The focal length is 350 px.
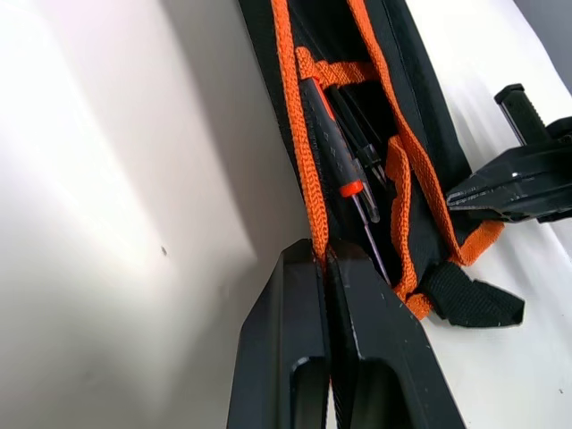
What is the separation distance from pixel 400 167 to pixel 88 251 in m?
0.11

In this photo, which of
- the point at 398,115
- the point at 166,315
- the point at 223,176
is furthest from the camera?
the point at 398,115

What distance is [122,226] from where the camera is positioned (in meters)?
0.08

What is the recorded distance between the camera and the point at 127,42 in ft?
0.34

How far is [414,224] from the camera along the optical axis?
0.14 meters

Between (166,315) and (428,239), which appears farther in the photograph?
(428,239)

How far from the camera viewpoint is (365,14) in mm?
138

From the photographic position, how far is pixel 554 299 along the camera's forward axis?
0.21m

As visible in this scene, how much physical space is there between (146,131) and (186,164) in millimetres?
14

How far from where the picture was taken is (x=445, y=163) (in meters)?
0.16

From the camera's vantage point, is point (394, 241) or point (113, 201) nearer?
point (113, 201)

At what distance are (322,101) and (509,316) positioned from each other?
115mm

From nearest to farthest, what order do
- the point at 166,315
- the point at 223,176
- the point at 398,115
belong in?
the point at 166,315, the point at 223,176, the point at 398,115

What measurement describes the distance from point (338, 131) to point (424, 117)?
6.4cm

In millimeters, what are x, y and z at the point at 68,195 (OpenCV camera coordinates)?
(-49, -4, 79)

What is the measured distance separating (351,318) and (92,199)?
0.210 feet

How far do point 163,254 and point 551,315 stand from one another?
0.22m

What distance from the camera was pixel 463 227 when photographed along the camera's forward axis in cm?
15.8

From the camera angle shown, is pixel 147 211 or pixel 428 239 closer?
pixel 147 211

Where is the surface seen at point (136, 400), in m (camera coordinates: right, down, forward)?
(-0.031, 0.039, 0.072)

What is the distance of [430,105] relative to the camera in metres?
0.16

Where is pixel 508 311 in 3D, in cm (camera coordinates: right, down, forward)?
(9.2, 4.1, 14.3)

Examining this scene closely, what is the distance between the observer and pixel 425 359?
6.0 centimetres
